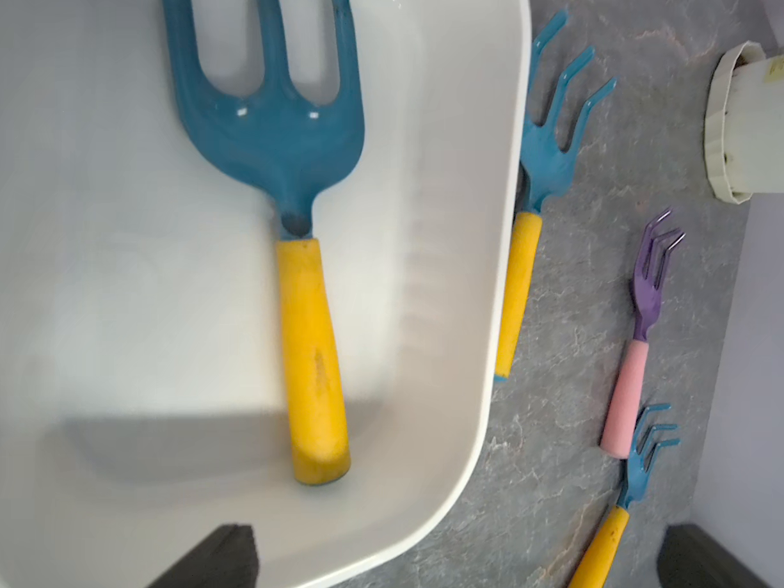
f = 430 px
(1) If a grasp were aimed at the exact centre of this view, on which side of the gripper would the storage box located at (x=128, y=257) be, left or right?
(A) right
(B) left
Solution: B
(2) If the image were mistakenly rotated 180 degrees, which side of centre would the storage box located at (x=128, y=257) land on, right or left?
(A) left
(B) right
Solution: B
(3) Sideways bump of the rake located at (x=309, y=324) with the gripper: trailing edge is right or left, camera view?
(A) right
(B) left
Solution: A
